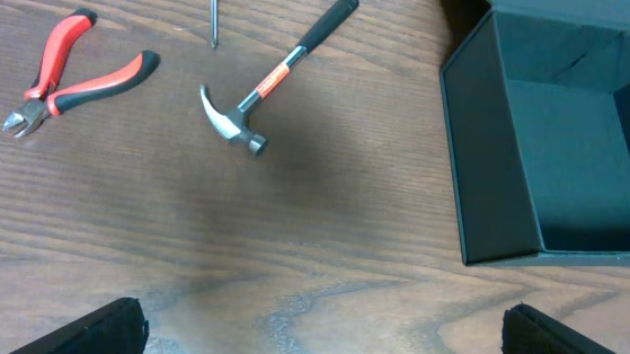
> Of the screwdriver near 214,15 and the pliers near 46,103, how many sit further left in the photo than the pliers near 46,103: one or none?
none
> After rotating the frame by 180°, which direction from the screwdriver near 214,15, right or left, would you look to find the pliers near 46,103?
right
